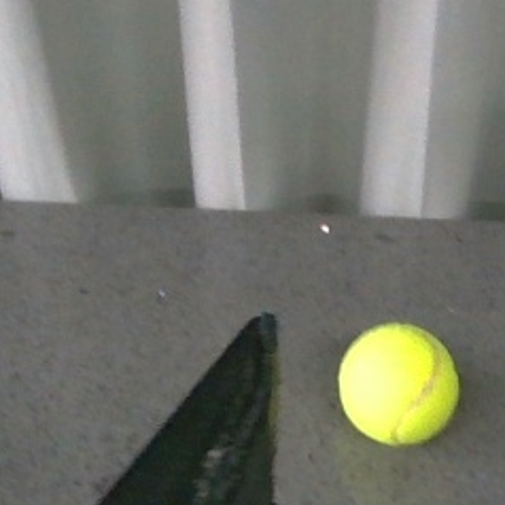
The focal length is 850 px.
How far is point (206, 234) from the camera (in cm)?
64.8
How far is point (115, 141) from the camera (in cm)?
65.6
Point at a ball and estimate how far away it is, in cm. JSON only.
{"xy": [397, 376], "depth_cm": 45.7}
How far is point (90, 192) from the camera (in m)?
0.671
